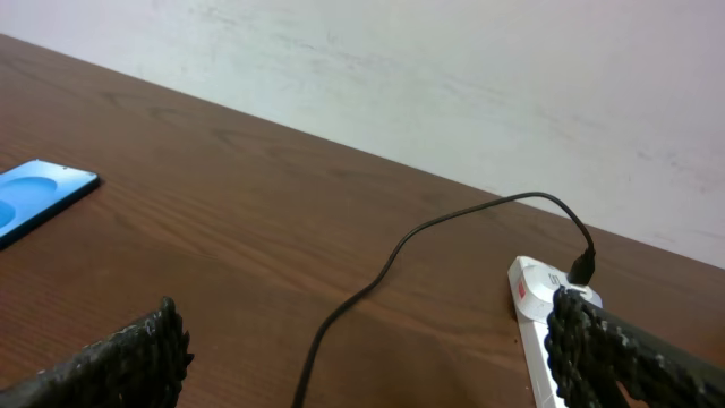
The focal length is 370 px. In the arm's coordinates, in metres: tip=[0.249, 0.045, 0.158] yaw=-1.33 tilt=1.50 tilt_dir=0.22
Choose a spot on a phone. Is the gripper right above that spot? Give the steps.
Phone: pixel (43, 186)
Going straight down, the gripper lands: below the image
Error right in the image ≈ -0.282 m
Error up in the image ≈ 0.247 m
Image right, in the arm's axes = (cos(yaw), sin(yaw)) = (cos(-1.33), sin(-1.33)) = (0.238, -0.971)
Image up, in the arm's axes = (-sin(yaw), cos(yaw)) = (0.971, 0.238)
Move = error right × image right + error up × image up = -0.282 × (0.238, -0.971) + 0.247 × (0.971, 0.238) = (0.173, 0.333) m
New position = tip + move = (0.249, 0.045) + (0.173, 0.333) = (0.422, 0.378) m
Length of the move = √(0.173² + 0.333²) = 0.375 m
Lined up (within 0.02 m)? 0.375 ≥ 0.02, so no
